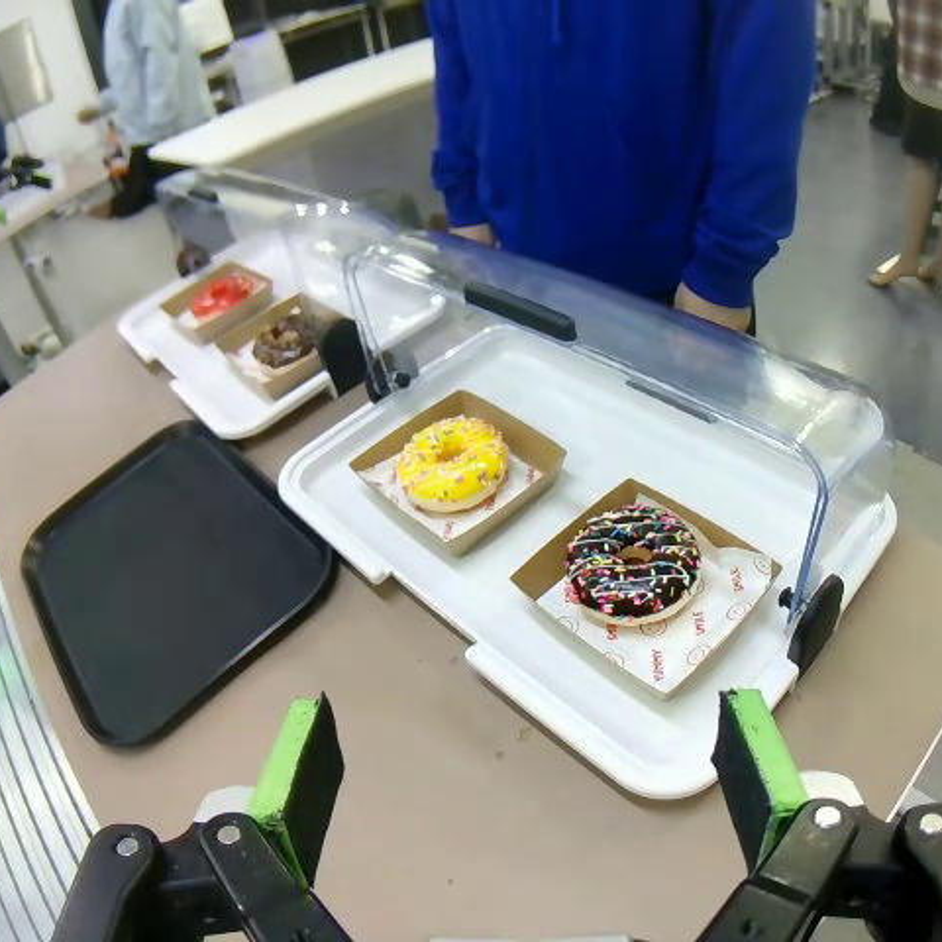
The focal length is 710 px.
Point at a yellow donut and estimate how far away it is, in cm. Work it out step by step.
Location: (450, 466)
Opposite edges: (405, 489), (501, 441)
Span in pixels = sqrt((501 - 405)**2 + (489 - 441)**2) = 107 px
True span ~ 8.9 cm
Distance = focal length * true span / span in pixels = 710 * 8.9 / 107 = 59.1 cm
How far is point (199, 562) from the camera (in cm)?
56.9
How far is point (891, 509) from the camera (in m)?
0.511
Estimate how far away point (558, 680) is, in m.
0.462
